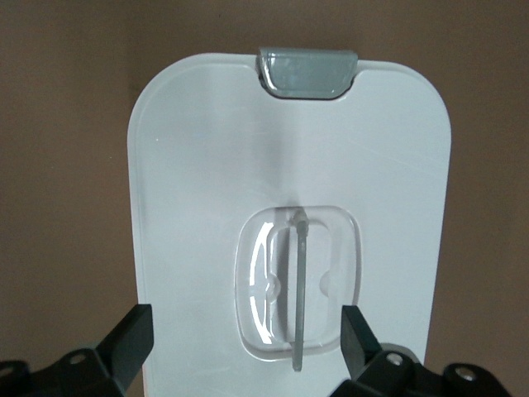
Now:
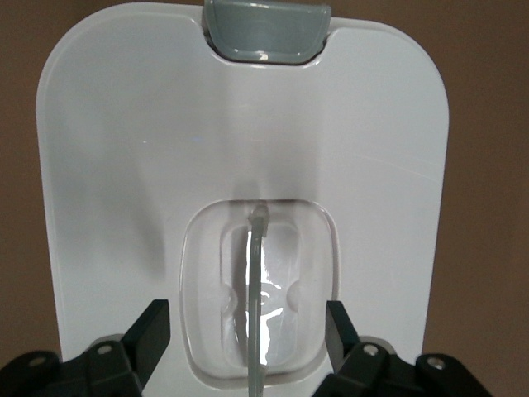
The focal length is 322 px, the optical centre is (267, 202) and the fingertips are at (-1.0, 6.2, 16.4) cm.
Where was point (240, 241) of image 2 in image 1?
[284, 239]
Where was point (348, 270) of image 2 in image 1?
[369, 262]
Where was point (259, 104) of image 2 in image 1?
[301, 131]
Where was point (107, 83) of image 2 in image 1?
[184, 118]
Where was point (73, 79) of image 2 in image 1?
[157, 118]
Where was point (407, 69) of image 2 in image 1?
[417, 99]
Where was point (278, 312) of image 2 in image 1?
[312, 296]
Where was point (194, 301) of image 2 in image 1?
[245, 288]
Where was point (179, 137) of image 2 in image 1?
[238, 159]
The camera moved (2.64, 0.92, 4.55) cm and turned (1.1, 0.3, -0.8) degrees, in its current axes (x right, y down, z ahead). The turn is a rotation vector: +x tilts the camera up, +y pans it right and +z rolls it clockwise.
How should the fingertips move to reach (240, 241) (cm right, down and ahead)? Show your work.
Match in image 1: (284, 239)
Lens distortion: small
Corrected for the turn = (284, 239) rotated by (-1.1, -0.3, 0.8) degrees = (282, 245)
Parallax in x = 282 − 240 = 42 px
Pixels from centre = 282 − 267 = 15 px
Depth = (focal length × move right − pixels from centre × move ahead) ÷ parallax = (322 × 2.64 − 15 × 4.55) ÷ 42 = (850.08 − 68.25) ÷ 42 = 781.83 ÷ 42 = 18.6 cm
Right of the camera = (x − centre x) × depth ÷ focal length = (240 − 267) × 18.6 ÷ 322 = -1.6 cm
Down from the camera = (y − centre y) × depth ÷ focal length = (241 − 202) × 18.6 ÷ 322 = 2.3 cm
From the fingertips = (right, down, depth) − fingertips = (-1.6, 2.3, 18.6) − (-1.0, 6.2, 16.4) = (-0.6, -3.9, 2.2) cm
If I closed now, would that point be between the fingertips? no
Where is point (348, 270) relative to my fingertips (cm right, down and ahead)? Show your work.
Match in image 1: (369, 262)
Lens distortion: small
Corrected for the turn = (369, 262) rotated by (-1.1, -0.3, 0.8) degrees = (367, 270)
Parallax in x = 367 − 348 = 19 px
Pixels from centre = 367 − 267 = 100 px
Depth = (focal length × move right − pixels from centre × move ahead) ÷ parallax = (322 × 2.64 − 100 × 4.55) ÷ 19 = (850.08 − 455) ÷ 19 = 395.08 ÷ 19 = 20.8 cm
Right of the camera = (x − centre x) × depth ÷ focal length = (348 − 267) × 20.8 ÷ 322 = 5.2 cm
Down from the camera = (y − centre y) × depth ÷ focal length = (270 − 202) × 20.8 ÷ 322 = 4.4 cm
From the fingertips = (right, down, depth) − fingertips = (5.2, 4.4, 20.8) − (-1.0, 6.2, 16.4) = (6.2, -1.8, 4.4) cm
If I closed now, would that point be between the fingertips? no
